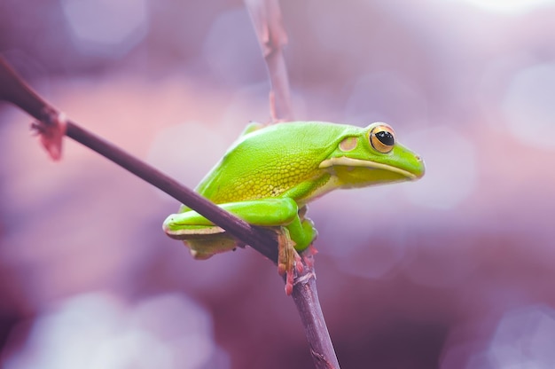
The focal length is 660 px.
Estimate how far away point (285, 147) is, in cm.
18.2
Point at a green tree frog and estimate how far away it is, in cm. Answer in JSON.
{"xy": [291, 182], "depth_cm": 18.1}
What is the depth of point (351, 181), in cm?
18.5
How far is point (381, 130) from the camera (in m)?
0.178
